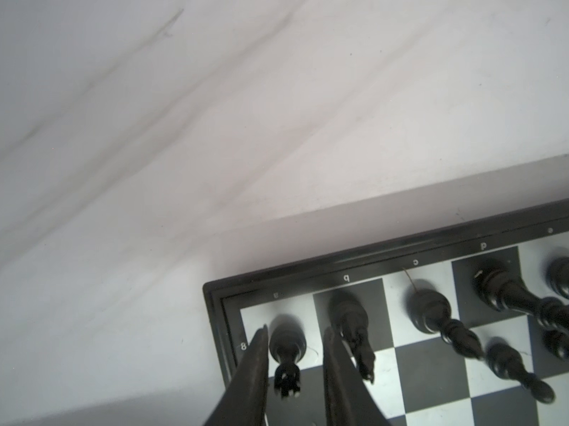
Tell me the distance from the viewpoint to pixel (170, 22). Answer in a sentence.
I'd say 0.126 m.
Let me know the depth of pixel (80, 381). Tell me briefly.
0.146 m.
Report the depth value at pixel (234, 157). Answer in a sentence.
Pixel (234, 157) sits about 0.132 m away.
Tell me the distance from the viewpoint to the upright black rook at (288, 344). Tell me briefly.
Looks like 0.111 m.
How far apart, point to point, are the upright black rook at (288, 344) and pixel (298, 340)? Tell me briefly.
About 0.007 m apart.
